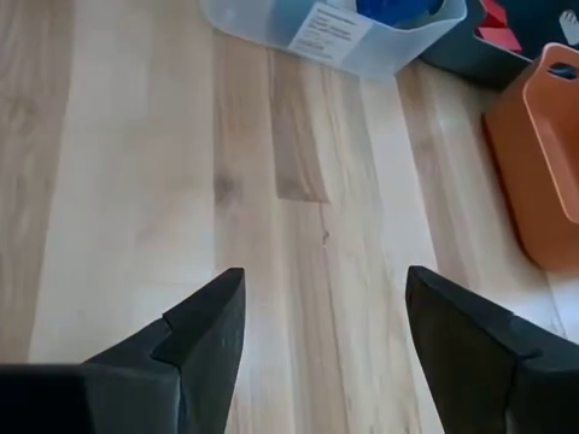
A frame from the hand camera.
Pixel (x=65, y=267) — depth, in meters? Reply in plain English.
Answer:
Pixel (x=65, y=267) appears at a camera distance of 0.196 m.
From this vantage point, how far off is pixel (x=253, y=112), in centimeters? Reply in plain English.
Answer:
The distance between the lens and pixel (x=253, y=112) is 28.3 cm.
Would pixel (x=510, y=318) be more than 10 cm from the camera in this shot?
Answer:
No.
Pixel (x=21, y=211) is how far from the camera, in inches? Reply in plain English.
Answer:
Seen from the camera, pixel (x=21, y=211) lies at a depth of 7.7 in.
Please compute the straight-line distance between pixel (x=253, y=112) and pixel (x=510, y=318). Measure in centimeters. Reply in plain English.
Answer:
In the real scene, pixel (x=253, y=112) and pixel (x=510, y=318) are separated by 23.9 cm, point to point.
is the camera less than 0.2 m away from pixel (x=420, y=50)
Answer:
No.
